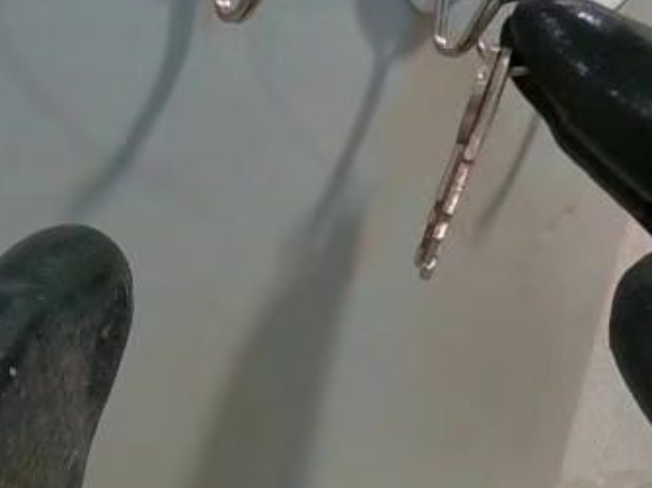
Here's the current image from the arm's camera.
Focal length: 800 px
Looking at this photo, would you say the spot at x=335, y=485 is nearer to the camera than the spot at x=450, y=8? Write 1 for yes and 0 for no. -> 0
Give me the depth of the spot at x=242, y=240. -> roughly 20.1 cm
At what distance from the camera does the spot at x=273, y=362 appear? -> roughly 21.9 cm
